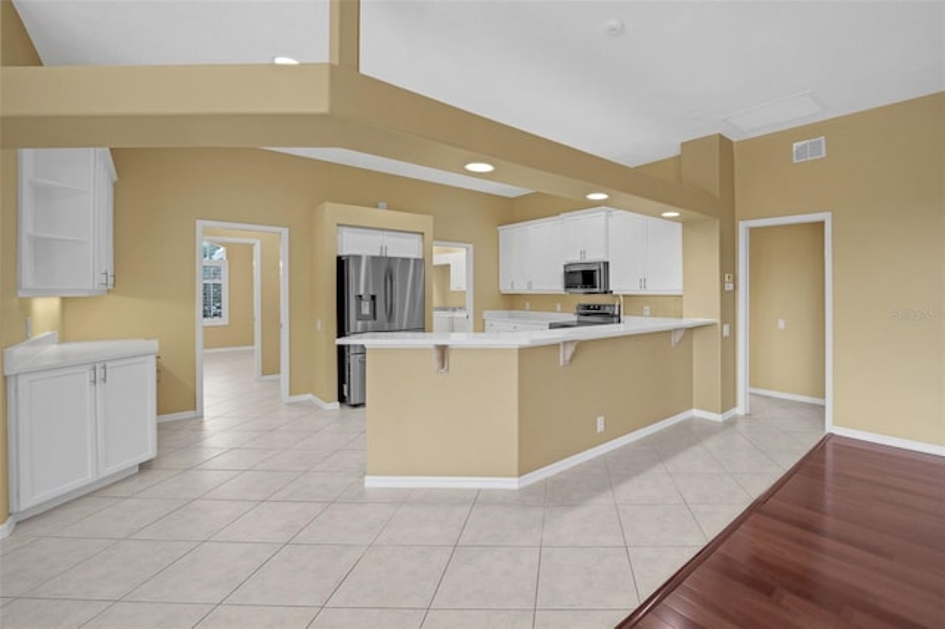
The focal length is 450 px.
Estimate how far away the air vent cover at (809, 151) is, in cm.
427.1
